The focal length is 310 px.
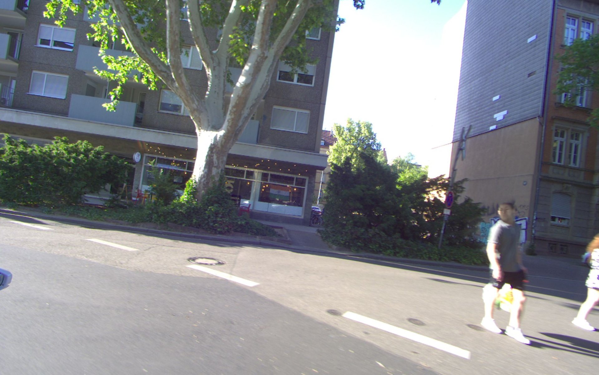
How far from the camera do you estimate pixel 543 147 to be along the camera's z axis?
62.3 feet

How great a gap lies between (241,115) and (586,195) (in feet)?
72.6

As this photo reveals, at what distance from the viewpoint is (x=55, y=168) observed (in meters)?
10.5

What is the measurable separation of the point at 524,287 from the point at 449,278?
4070 millimetres

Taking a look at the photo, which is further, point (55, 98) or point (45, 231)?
point (55, 98)

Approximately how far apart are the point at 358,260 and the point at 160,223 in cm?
630

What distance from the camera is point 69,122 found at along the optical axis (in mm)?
16671

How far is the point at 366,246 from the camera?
10.6 meters

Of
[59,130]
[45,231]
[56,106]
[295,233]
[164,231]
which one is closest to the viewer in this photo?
[45,231]

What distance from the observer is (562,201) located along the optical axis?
1937 cm

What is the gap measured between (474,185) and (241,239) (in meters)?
21.2

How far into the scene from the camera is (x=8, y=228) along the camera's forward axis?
23.3 ft

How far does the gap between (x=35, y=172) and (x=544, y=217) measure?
25.3 meters

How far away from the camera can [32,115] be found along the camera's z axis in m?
16.7

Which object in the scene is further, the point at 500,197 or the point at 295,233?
the point at 500,197

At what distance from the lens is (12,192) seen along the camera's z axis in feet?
32.8

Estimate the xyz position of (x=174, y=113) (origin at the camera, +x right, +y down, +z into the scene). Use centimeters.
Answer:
(-753, -472, 1833)

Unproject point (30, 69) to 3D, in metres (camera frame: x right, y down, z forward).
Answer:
(-16.04, -7.18, 18.25)

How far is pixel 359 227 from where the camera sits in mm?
11568

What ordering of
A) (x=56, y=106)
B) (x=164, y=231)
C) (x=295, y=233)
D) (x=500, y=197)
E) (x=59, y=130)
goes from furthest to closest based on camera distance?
(x=500, y=197)
(x=56, y=106)
(x=59, y=130)
(x=295, y=233)
(x=164, y=231)

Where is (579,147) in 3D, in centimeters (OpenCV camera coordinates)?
(1762, -291, 1948)

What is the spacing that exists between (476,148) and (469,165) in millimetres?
1358

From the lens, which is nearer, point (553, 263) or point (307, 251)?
point (307, 251)
